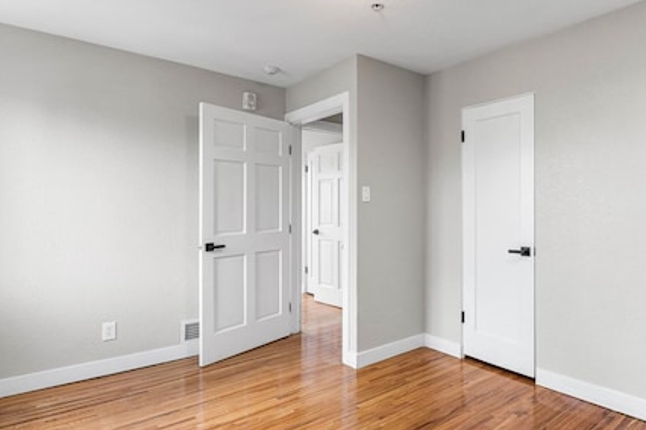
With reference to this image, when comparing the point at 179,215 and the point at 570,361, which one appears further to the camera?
the point at 179,215

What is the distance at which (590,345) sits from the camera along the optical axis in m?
2.48

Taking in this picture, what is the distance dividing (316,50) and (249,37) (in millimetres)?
501

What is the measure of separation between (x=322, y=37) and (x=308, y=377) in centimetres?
244

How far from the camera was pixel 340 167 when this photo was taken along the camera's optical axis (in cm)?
532

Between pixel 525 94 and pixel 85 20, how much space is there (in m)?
2.99

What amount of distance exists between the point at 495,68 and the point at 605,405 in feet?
7.98

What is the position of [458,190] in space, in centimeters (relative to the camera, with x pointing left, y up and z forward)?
(-115, 21, 338)

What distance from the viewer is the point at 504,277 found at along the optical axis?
9.94 feet

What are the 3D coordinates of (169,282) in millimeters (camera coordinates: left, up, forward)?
(1219, -545, 3559)

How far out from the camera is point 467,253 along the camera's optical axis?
130 inches

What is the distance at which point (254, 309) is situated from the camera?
3.73 metres

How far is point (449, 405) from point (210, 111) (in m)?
2.74

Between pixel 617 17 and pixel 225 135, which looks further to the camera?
pixel 225 135

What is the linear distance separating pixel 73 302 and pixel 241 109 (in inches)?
79.4

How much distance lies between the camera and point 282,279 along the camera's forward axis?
3.99m

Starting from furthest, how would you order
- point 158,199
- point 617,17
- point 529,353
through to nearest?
point 158,199, point 529,353, point 617,17

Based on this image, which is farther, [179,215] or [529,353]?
[179,215]

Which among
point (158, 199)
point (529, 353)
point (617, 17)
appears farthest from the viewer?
point (158, 199)

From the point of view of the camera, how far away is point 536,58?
9.13 ft

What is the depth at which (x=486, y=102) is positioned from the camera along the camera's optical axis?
10.3ft

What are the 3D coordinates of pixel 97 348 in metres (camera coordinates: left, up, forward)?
(1.62, -0.98, 3.29)

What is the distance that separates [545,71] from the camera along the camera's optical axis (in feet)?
8.95
